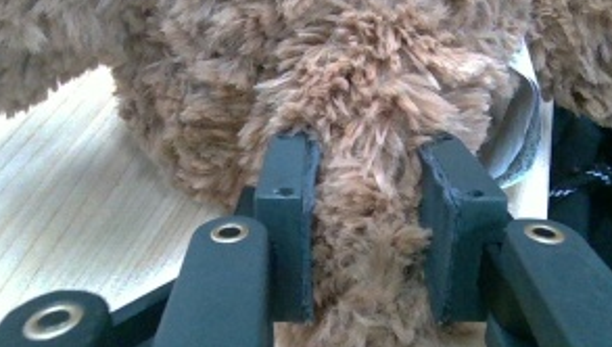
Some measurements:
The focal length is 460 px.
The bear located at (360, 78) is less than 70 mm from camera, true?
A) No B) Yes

A) No

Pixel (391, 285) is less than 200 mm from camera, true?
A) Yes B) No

A) Yes

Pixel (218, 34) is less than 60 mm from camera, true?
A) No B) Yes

A) No

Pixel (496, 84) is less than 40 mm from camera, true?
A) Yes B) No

B) No

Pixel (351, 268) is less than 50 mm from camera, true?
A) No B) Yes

A) No

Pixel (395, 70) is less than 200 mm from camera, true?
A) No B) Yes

B) Yes

